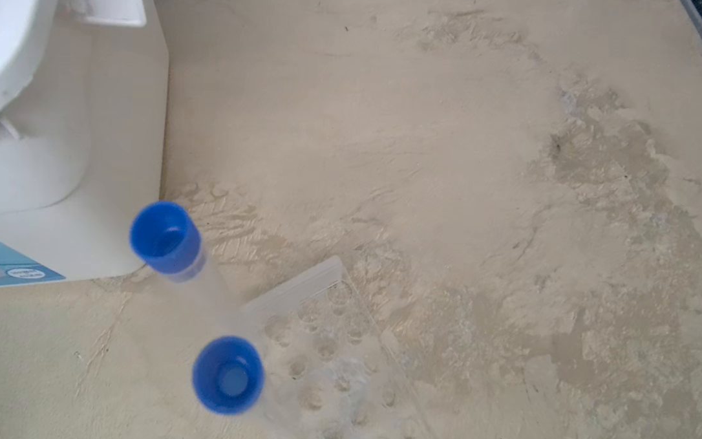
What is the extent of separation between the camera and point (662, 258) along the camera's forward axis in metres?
0.29

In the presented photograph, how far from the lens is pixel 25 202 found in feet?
0.54

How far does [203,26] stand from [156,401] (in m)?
0.28

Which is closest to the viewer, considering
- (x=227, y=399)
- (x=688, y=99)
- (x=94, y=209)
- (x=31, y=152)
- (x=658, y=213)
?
(x=227, y=399)

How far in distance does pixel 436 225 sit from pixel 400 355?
0.280ft

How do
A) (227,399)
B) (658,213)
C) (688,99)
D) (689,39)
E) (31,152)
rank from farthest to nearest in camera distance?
1. (689,39)
2. (688,99)
3. (658,213)
4. (31,152)
5. (227,399)

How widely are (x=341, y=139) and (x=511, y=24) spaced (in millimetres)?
175

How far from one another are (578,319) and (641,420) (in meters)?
0.06

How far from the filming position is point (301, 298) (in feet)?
0.88

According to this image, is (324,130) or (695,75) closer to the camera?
(324,130)

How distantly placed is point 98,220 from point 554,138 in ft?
0.99

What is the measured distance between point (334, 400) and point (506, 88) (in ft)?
0.82

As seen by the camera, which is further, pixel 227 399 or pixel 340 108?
pixel 340 108

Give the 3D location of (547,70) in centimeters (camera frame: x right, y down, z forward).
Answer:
(14.8, -10.6, 36.1)

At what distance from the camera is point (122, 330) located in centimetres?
25.3

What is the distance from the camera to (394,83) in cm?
34.8

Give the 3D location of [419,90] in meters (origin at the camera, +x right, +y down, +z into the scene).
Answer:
(0.050, -0.090, 0.346)

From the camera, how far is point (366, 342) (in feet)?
0.85

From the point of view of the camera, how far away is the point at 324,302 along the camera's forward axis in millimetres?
267

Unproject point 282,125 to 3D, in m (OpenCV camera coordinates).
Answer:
(-0.052, -0.064, 0.325)

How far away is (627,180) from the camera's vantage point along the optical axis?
32.0 centimetres

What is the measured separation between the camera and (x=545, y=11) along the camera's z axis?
0.39 m

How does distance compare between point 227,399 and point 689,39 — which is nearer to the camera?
point 227,399
